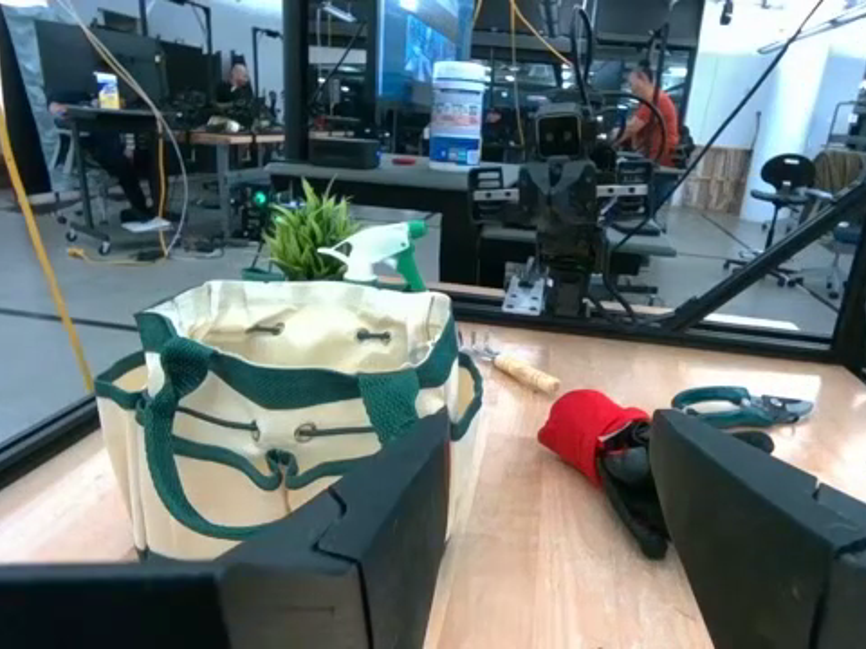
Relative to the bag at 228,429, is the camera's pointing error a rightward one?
yes

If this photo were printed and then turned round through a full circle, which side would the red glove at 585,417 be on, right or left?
right

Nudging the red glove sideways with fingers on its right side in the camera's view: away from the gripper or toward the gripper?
toward the gripper

